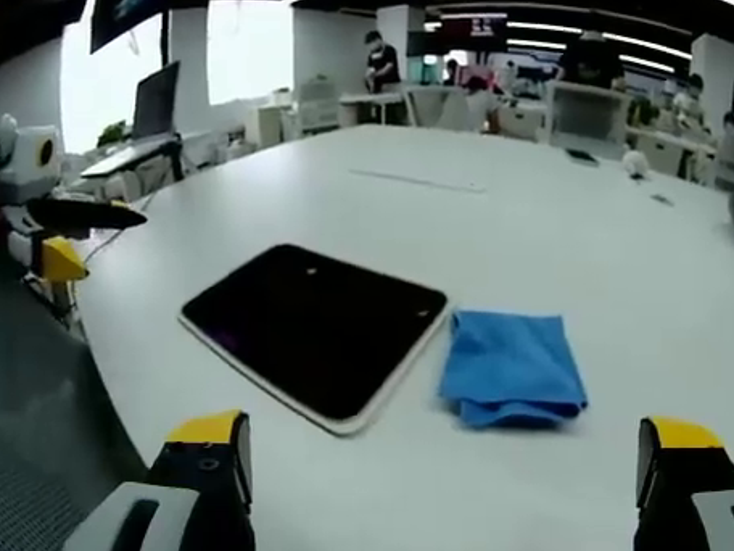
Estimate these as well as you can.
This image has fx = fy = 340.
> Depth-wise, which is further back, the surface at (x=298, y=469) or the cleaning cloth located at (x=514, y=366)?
the cleaning cloth located at (x=514, y=366)
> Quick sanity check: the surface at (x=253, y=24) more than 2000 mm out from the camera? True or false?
true
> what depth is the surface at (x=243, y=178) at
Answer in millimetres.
755 mm
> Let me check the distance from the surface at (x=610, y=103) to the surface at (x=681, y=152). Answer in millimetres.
1217 mm
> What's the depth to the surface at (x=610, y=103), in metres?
1.262 m
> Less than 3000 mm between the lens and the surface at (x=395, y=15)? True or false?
false
